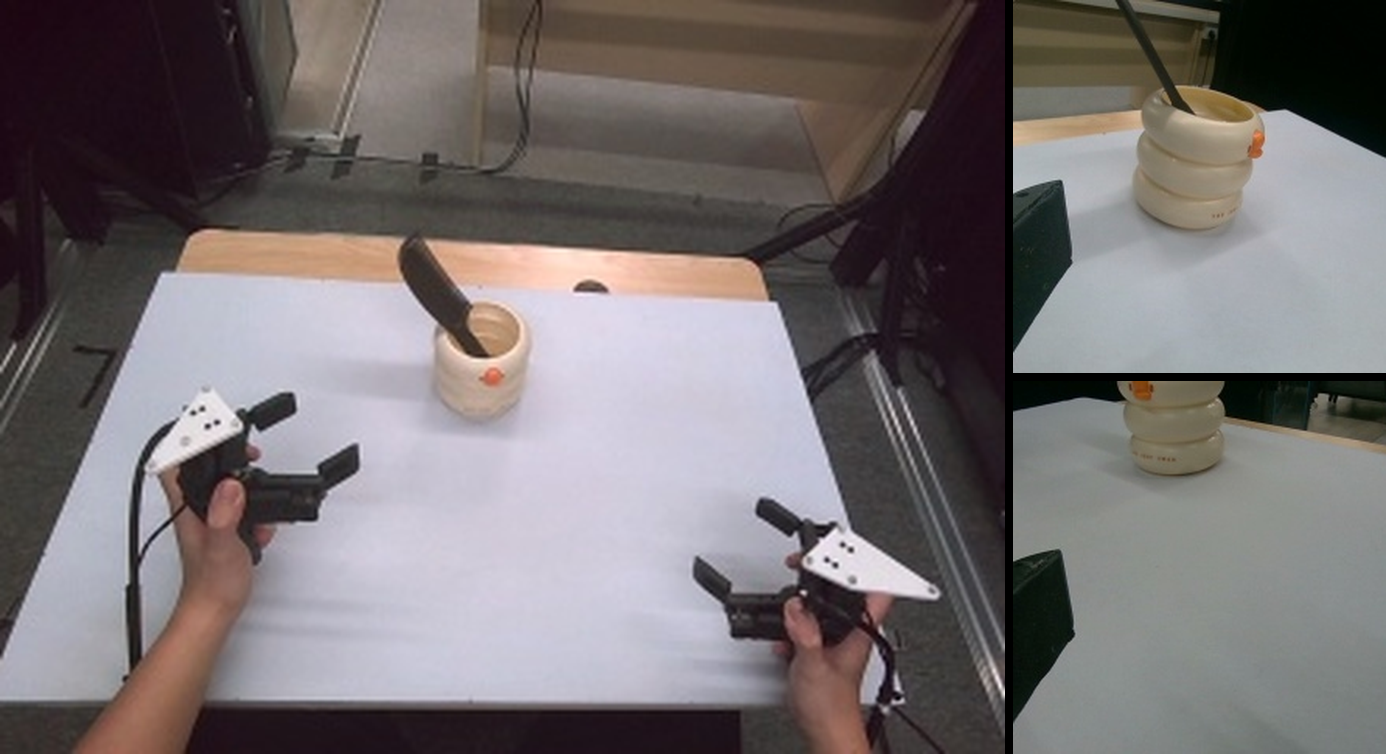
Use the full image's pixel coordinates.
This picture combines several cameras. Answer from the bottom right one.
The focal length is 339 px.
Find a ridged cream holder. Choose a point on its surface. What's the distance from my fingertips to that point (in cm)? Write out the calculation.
Where the fingertips would meet: at (1239, 587), depth ≈ 11.2 cm
Ridged cream holder: at (1173, 428), depth ≈ 31.3 cm
Forward = object depth - fingertip depth = 31.3 - 11.2 = 20.1 cm
Right of the fingertips ≈ -4.5 cm
Down from the fingertips ≈ -13.5 cm
Distance = √(forward² + right² + down²) = √(20.1² + (-4.5)² + (-13.5)²) = 24.6 cm
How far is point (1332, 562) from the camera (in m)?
0.225
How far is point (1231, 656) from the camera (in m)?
0.166
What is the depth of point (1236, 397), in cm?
148.0
